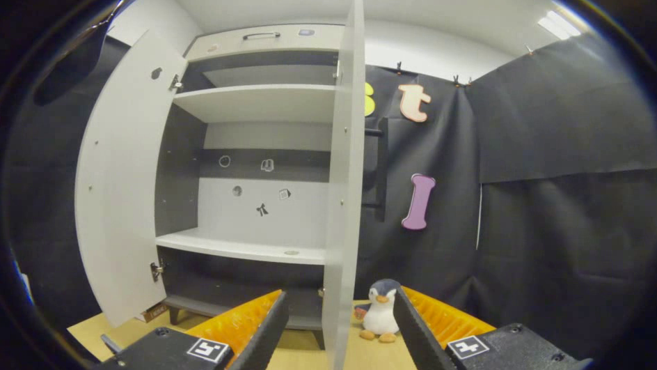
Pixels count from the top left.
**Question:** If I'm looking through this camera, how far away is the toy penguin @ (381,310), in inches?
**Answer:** 25in

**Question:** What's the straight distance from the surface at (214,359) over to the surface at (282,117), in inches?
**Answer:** 30in

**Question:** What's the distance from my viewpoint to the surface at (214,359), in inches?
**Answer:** 2in

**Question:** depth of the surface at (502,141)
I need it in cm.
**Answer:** 81cm

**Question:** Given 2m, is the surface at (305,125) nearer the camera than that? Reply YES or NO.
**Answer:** YES

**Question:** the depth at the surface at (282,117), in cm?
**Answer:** 72cm

